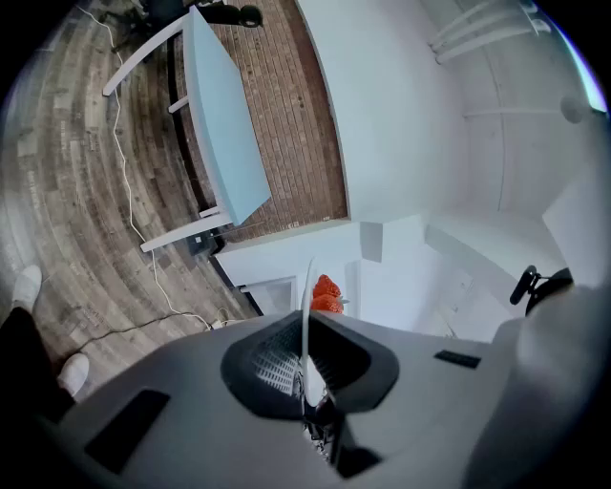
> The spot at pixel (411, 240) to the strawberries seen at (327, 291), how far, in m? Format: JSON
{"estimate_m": 1.45}
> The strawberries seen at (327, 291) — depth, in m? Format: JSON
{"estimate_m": 0.13}
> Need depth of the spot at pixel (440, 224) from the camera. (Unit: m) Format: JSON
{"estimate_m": 1.08}
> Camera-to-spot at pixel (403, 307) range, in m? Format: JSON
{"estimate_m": 1.94}
